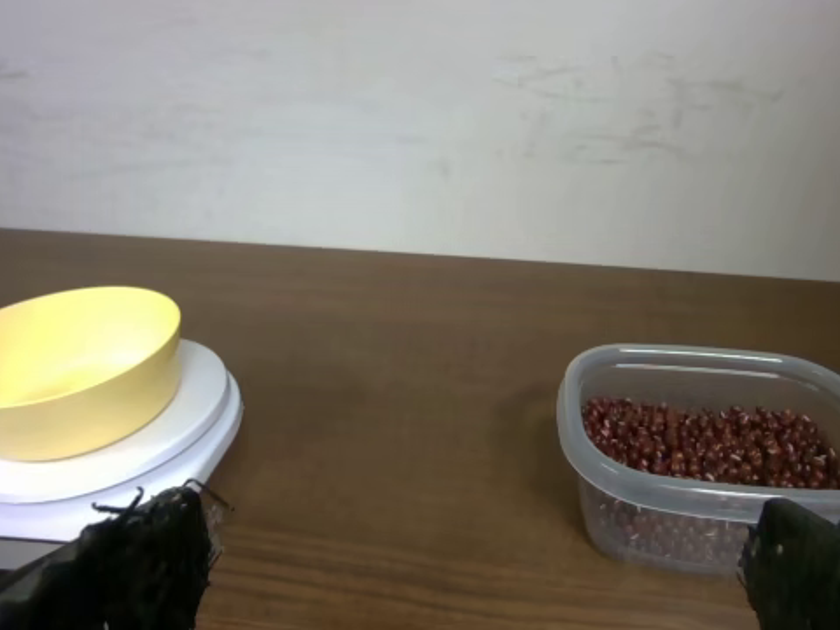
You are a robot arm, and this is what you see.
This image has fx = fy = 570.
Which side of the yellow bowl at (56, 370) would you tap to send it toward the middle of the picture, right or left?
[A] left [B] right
[A]

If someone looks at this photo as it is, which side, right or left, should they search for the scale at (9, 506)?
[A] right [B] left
[B]

